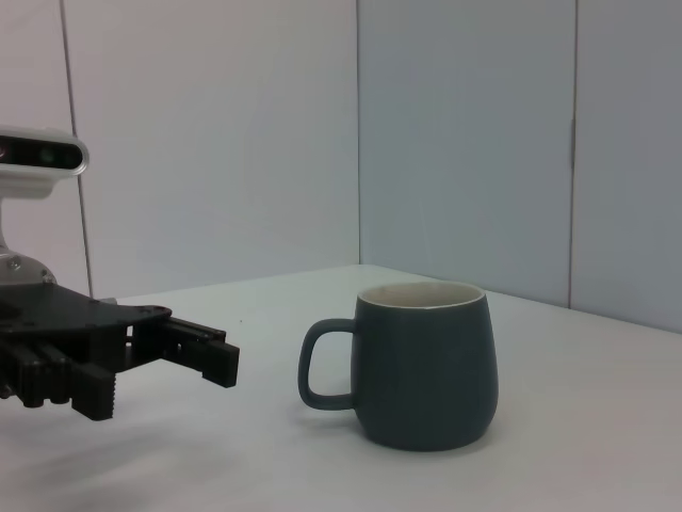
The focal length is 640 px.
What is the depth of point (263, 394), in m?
0.486
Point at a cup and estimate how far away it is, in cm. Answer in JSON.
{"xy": [422, 395], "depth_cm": 38.5}
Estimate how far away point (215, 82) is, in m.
0.836
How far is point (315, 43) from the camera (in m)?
0.904
